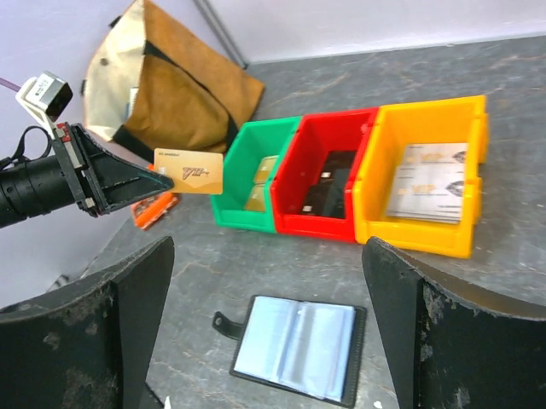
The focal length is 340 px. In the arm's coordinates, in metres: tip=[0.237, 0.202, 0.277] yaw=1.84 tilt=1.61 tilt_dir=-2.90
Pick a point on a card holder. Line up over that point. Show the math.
Card holder: at (275, 364)
Going straight down, the gripper lands at: (397, 382)
Gap right in the picture ≈ -0.127 m
Gap up in the picture ≈ 0.035 m
Picture right, in the arm's axes = (cos(yaw), sin(yaw)) = (cos(1.84), sin(1.84)) = (-0.266, 0.964)
Picture up, in the arm's axes = (-sin(yaw), cos(yaw)) = (-0.964, -0.266)
Move = gap right * picture right + gap up * picture up = -0.127 * (-0.266, 0.964) + 0.035 * (-0.964, -0.266) = (0.000, -0.132) m
New position = tip + move = (0.237, 0.202) + (0.000, -0.132) = (0.237, 0.070) m
Length of the move = sqrt(0.000^2 + (-0.132)^2) = 0.132 m
Lined up before the move (within 0.02 m)? 0.132 >= 0.02, so no
